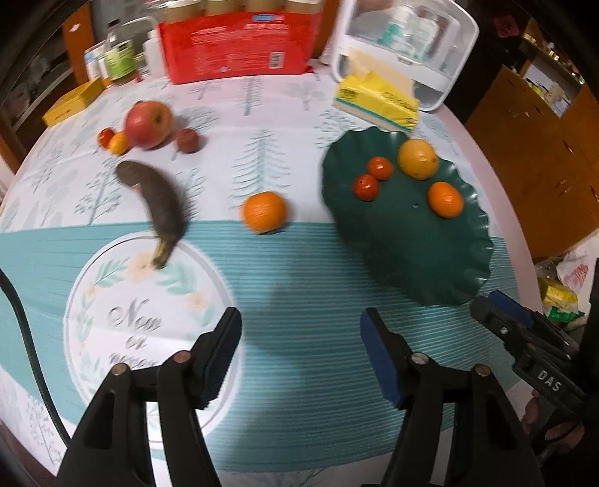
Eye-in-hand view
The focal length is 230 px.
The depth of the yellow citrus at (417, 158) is twenty-four centimetres.
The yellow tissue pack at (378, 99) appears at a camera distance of twenty-eight centimetres.
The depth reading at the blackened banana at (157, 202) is eighteen centimetres.
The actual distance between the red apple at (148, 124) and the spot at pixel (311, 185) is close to twenty-one centimetres.
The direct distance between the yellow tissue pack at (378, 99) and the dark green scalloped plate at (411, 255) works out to twenty-four centimetres.
